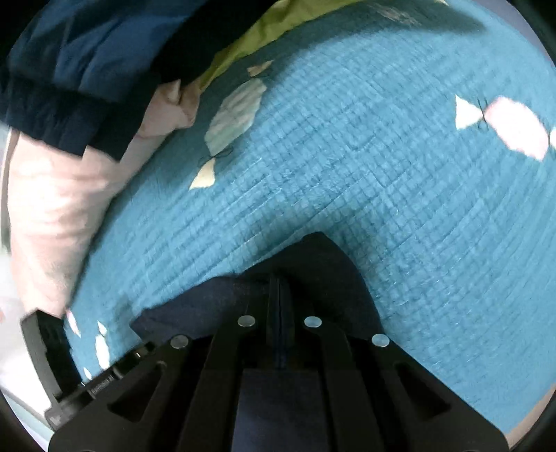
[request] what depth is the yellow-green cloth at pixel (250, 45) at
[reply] ~0.220 metres.
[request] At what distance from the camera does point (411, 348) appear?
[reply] ~0.104 metres.
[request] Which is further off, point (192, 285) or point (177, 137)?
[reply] Point (177, 137).
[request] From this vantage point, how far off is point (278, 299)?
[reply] ~0.096 metres.
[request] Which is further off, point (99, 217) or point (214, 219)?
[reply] Point (99, 217).
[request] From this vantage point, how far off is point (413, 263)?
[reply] ~0.117 metres.
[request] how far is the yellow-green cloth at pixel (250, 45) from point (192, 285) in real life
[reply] ~0.315 metres.
